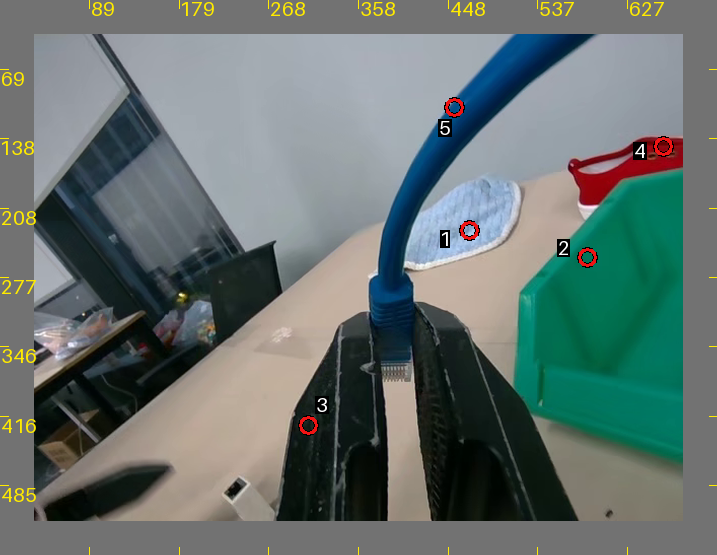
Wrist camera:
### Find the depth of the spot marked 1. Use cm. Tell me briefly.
Roughly 51.1 centimetres.

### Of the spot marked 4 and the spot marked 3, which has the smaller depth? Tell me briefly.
The spot marked 3 is closer.

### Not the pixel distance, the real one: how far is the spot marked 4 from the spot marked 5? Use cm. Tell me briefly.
~38.6 centimetres

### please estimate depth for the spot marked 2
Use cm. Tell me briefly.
It's 21.6 centimetres away.

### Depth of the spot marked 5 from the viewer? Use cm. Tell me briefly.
Roughly 6.1 centimetres from the viewpoint.

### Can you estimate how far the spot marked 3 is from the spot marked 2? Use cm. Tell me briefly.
20.7 centimetres or so.

